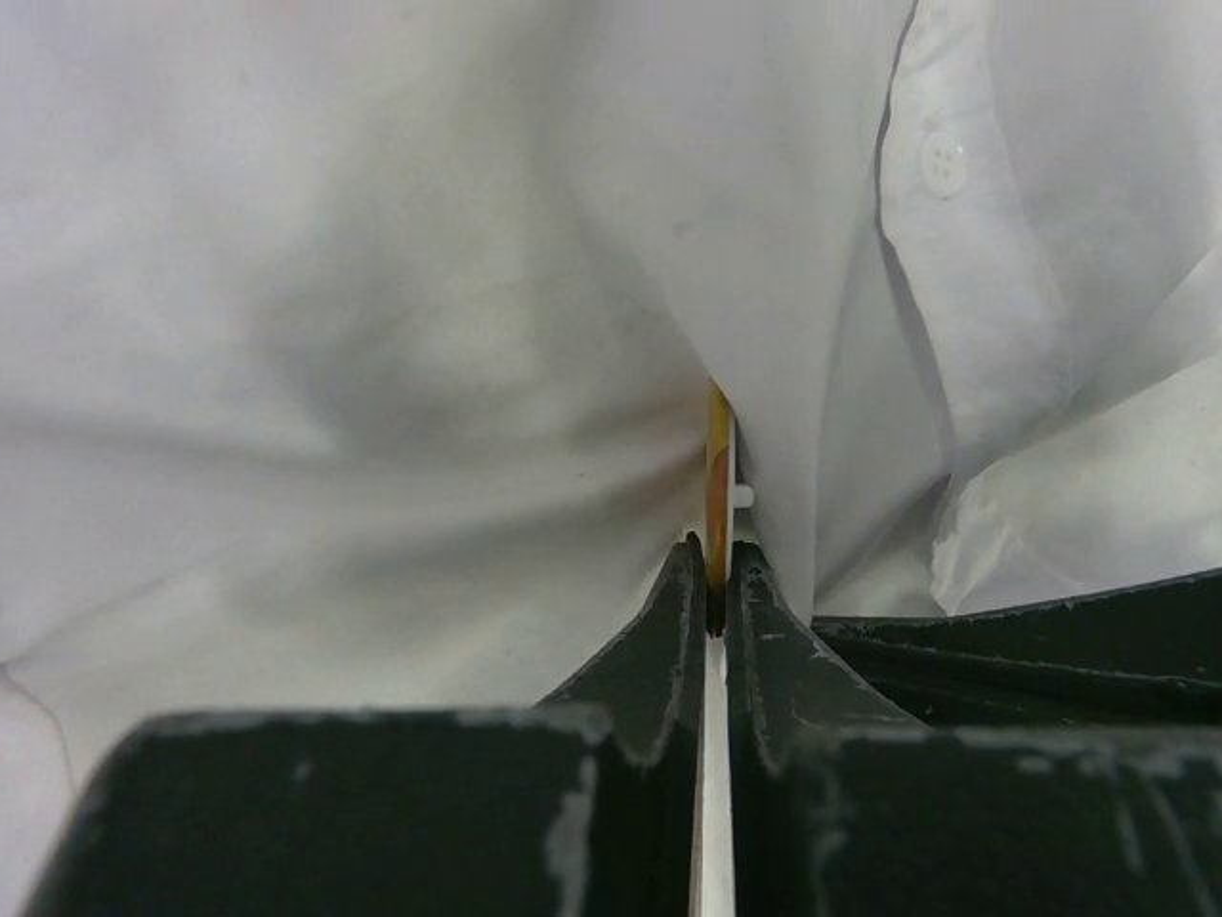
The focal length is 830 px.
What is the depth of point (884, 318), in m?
0.15
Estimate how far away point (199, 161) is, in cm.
11.9
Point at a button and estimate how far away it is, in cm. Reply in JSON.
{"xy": [940, 151], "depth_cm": 14.4}
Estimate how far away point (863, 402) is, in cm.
14.9
